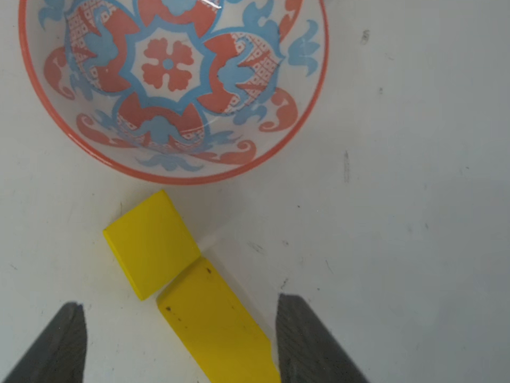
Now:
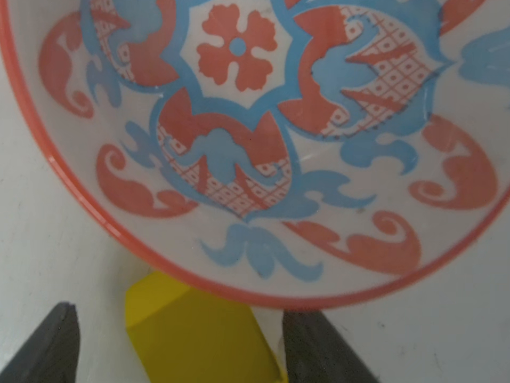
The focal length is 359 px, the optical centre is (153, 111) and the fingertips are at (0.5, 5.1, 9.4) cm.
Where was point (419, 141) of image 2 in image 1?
[269, 103]
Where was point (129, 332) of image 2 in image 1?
[107, 241]
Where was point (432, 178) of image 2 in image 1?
[270, 119]
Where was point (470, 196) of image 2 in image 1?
[284, 123]
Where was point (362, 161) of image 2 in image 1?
[242, 121]
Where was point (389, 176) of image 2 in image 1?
[252, 125]
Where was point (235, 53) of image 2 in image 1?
[167, 68]
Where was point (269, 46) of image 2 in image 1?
[189, 62]
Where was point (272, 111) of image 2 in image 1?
[193, 102]
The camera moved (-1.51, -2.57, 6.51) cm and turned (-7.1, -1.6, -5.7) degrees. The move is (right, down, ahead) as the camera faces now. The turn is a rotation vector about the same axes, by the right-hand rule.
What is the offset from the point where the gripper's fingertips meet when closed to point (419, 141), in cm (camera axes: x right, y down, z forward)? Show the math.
Match in image 1: (269, 103)
Lens distortion: small
With the camera's turn undone = (269, 103) rotated by (7.1, 1.6, 5.7) degrees = (284, 70)
Shift in x = 284 − 419 = -135 px
Pixels from centre = 284 − 153 = 131 px
Depth = (focal length × move right − pixels from centre × move ahead) / shift = (359 × (-1.51) − 131 × 6.51) / (-135) = (-542.09 − 852.81) / (-135) = -1394.9 / (-135) = 10.3 cm
Right of the camera = (x − centre x) × depth / focal length = (419 − 153) × 10.3 / 359 = 7.6 cm
Down from the camera = (y − centre y) × depth / focal length = (141 − 111) × 10.3 / 359 = 0.9 cm
Offset = (right, down, depth) − fingertips = (7.6, 0.9, 10.3) − (0.5, 5.1, 9.4) = (7.1, -4.2, 0.9) cm
Would the fingertips close on that exact spot? no
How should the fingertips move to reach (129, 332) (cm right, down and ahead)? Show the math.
Match in image 1: (107, 241)
Lens distortion: small
With the camera's turn undone = (107, 241) rotated by (7.1, 1.6, 5.7) degrees = (109, 188)
Shift in y = 188 − 332 = -144 px
Pixels from centre = 188 − 111 = 77 px
Depth = (focal length × move down − pixels from centre × move ahead) / shift = (359 × (-2.57) − 77 × 6.51) / (-144) = (-922.63 − 501.27) / (-144) = -1423.9 / (-144) = 9.9 cm
Right of the camera ≈ -0.7 cm
Down from the camera ≈ 5.7 cm
Offset = (right, down, depth) − fingertips = (-0.7, 5.7, 9.9) − (0.5, 5.1, 9.4) = (-1.2, 0.6, 0.5) cm
Would the fingertips close on that exact spot? yes
